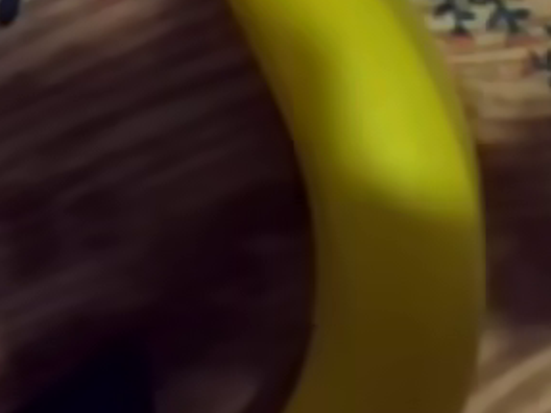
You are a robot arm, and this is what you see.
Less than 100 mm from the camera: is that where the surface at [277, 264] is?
nope
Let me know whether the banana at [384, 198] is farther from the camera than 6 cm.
yep
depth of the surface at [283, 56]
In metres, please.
0.118 m from the camera.
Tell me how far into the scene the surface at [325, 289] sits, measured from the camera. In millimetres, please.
Looks like 132 mm.
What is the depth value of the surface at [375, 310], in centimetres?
Depth: 12.4 cm.
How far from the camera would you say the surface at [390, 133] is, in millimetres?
115 mm from the camera.
